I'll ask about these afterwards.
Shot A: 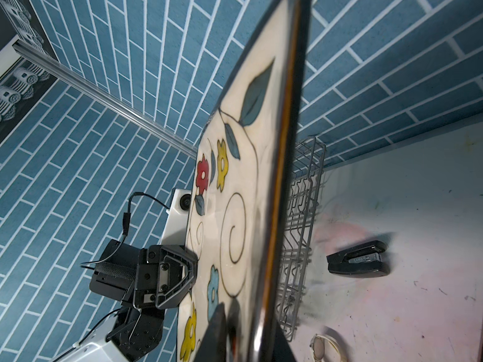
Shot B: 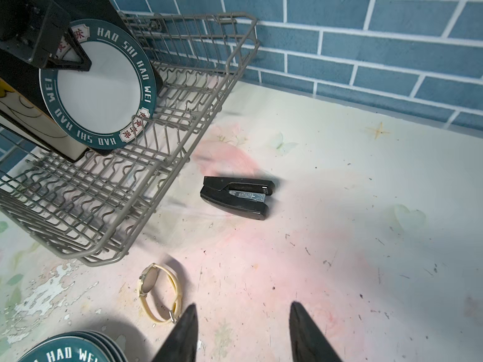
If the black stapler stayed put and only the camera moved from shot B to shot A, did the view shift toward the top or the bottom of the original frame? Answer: the top
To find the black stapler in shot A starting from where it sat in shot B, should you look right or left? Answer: right
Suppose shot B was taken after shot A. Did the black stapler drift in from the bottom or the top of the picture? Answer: the bottom
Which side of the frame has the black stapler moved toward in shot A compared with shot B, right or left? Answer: right
